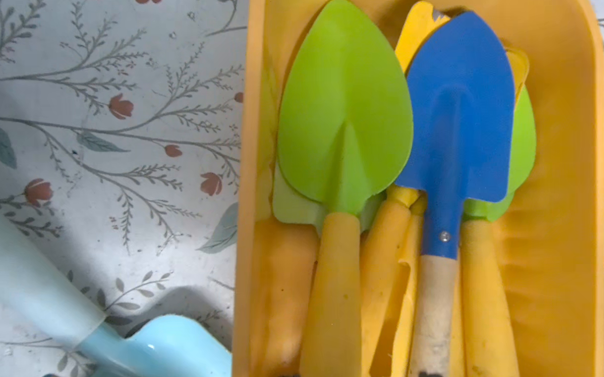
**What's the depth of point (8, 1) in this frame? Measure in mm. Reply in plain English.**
From the lens, point (8, 1) is about 185 millimetres away.

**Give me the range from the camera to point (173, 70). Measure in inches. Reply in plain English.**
Seen from the camera, point (173, 70) lies at a depth of 7.4 inches.

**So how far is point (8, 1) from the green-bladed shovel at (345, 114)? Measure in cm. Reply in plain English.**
The straight-line distance between point (8, 1) and the green-bladed shovel at (345, 114) is 16.8 centimetres.

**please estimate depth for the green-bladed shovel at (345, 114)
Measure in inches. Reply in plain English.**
In this image, the depth of the green-bladed shovel at (345, 114) is roughly 6.4 inches.

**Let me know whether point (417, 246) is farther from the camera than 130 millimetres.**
yes

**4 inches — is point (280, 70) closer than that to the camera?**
no

